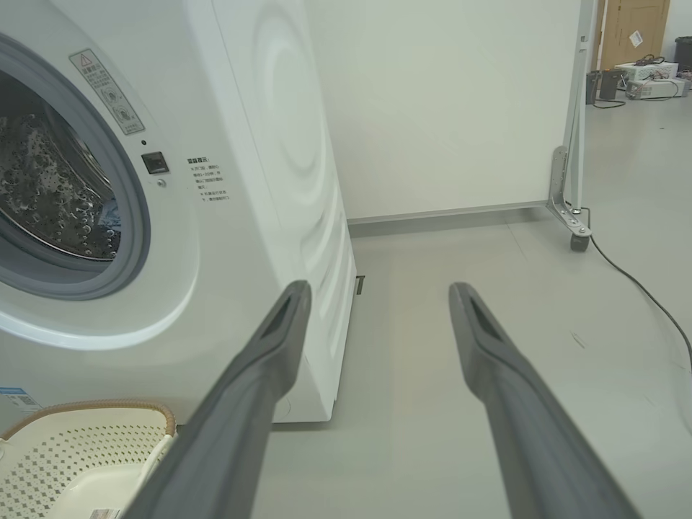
- What depth would a depth sensor at the camera report for the floor at (409,432)?
- 559 millimeters
- What depth would a depth sensor at the camera report for point (272,215)?
- 416 millimeters
- What depth would a depth sensor at the camera report for point (624,29)?
- 2302 millimeters
- What depth would a depth sensor at the camera report for point (197,150)?
- 349 millimeters
- What depth would a depth sensor at the camera report for point (645,256)?
- 842 millimeters
- What depth would a depth sensor at the camera report for point (391,144)?
- 936 millimeters
